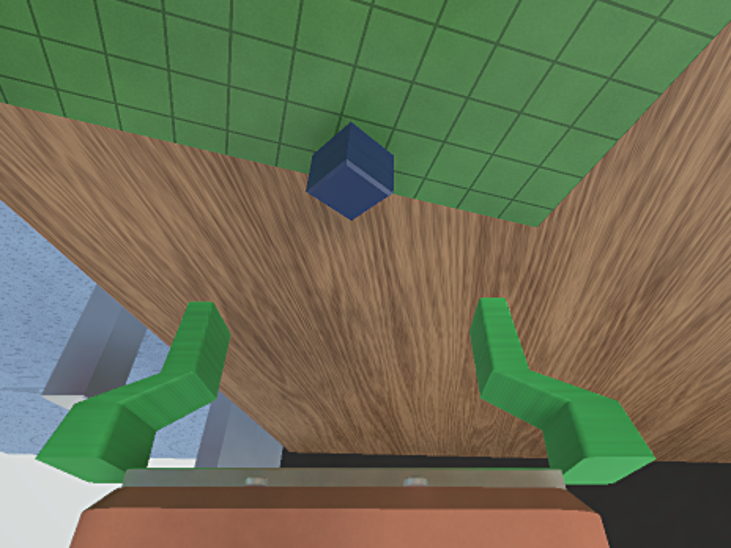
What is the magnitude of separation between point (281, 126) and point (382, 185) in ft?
0.156

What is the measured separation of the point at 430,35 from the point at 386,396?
34.9 centimetres

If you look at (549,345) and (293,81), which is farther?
(549,345)

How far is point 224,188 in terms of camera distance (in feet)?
0.672

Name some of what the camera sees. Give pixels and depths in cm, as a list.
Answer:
- cube (352,172): 15.9 cm

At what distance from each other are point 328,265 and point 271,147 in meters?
0.088

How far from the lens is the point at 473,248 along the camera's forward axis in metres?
0.233

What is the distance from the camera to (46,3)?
0.448 feet

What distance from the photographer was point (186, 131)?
17.7cm

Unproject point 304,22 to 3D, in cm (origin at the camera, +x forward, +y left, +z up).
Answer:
(13.8, 2.0, 8.1)

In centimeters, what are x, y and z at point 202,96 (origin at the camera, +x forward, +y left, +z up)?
(16.3, 6.2, 6.7)

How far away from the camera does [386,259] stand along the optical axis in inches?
9.66

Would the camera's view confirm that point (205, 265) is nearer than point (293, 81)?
No

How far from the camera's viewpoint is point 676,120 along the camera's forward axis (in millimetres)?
162

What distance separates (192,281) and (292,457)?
0.446m

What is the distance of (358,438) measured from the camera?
0.566 meters

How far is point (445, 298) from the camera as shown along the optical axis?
0.277 metres
